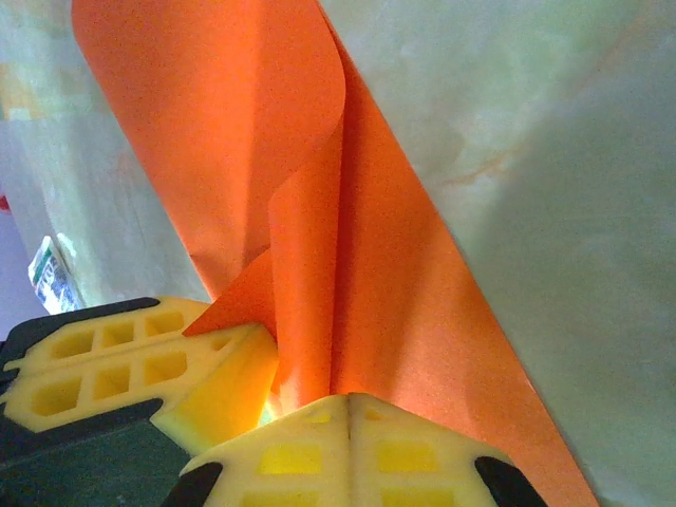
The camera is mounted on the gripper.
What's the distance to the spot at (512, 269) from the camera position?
6.7cm

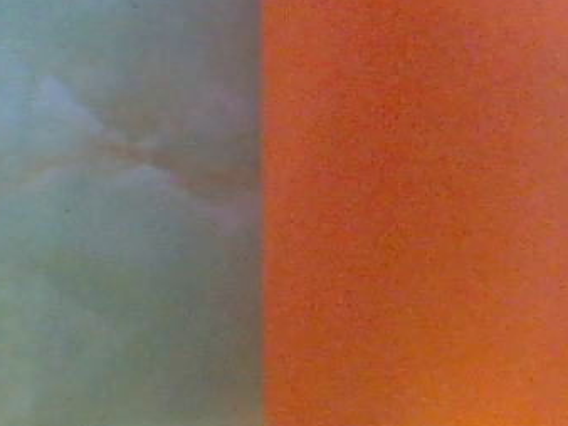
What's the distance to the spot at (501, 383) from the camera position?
8.9cm

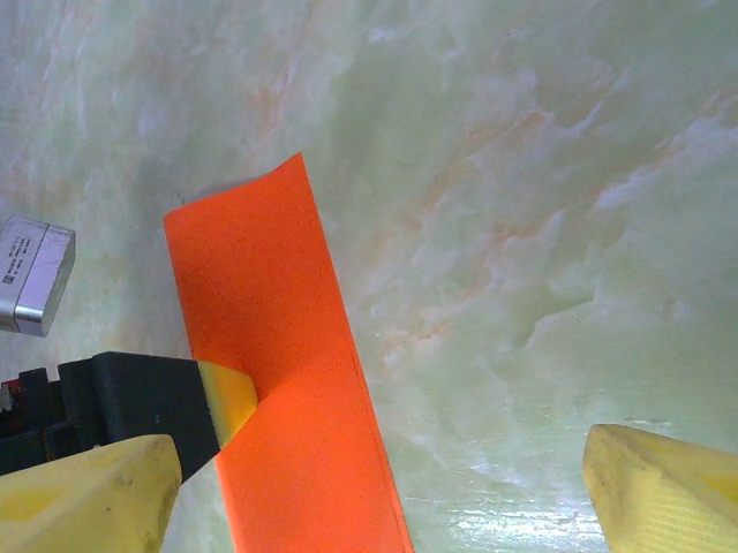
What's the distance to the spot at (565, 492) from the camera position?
14.2cm

